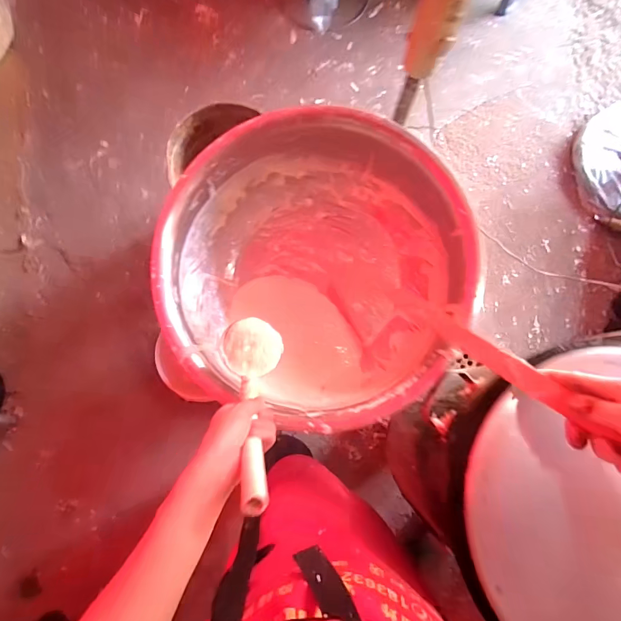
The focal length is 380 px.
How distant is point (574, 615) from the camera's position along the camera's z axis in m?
0.406

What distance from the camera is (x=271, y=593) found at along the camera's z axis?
35.0cm

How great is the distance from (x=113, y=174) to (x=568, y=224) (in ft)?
5.496

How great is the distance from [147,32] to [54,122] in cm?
51.6

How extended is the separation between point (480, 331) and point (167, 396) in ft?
3.568

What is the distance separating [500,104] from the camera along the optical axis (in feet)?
4.812

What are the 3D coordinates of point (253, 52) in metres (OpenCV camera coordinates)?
(-0.228, -1.035, 1.510)

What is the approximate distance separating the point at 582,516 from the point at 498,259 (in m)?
1.058

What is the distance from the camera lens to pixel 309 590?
347 mm

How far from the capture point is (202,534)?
34.1 cm

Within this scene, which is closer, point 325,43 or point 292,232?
point 292,232

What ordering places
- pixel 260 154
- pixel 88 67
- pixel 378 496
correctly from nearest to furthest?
pixel 260 154 < pixel 378 496 < pixel 88 67

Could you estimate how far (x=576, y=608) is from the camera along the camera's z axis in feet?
1.338

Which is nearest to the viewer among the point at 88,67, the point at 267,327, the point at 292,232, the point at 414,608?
the point at 414,608

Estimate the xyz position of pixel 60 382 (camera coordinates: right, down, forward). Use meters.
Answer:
(-0.835, 0.241, 1.259)

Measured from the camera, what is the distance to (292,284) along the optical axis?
760 millimetres

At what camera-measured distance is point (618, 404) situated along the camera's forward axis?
1.140ft

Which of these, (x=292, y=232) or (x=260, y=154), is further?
(x=292, y=232)

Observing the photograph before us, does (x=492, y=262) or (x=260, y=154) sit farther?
(x=492, y=262)

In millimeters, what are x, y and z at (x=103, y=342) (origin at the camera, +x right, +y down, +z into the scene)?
(-708, 111, 1288)

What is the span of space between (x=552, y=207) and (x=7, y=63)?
213.3 cm

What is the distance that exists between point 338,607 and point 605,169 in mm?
1648

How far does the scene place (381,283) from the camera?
742 mm
